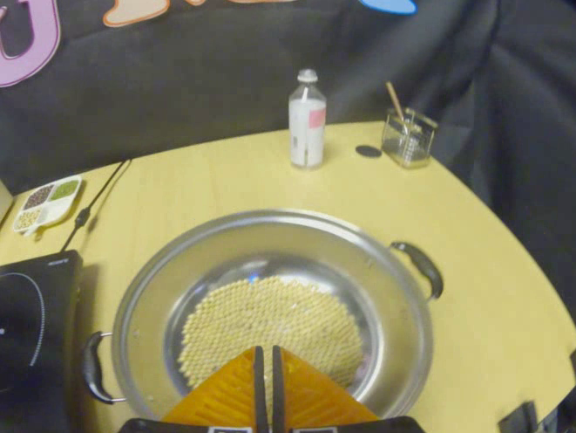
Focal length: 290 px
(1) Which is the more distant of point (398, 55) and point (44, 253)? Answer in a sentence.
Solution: Between point (44, 253) and point (398, 55), the one that lies farther from the camera is point (398, 55).
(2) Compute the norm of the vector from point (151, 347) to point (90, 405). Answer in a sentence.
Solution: The straight-line distance between point (151, 347) and point (90, 405) is 12.9 cm.
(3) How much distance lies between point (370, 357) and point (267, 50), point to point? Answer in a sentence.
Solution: Taking depth into account, point (370, 357) and point (267, 50) are 58.5 cm apart.
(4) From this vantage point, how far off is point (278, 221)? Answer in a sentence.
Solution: The camera sees point (278, 221) at a depth of 29.4 cm.
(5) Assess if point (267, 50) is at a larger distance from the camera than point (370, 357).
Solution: yes
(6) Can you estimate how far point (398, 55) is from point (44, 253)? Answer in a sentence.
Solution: The direct distance between point (44, 253) and point (398, 55) works out to 85.6 cm.
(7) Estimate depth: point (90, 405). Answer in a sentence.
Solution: Along the camera's viewing axis, point (90, 405) is 17.9 cm out.
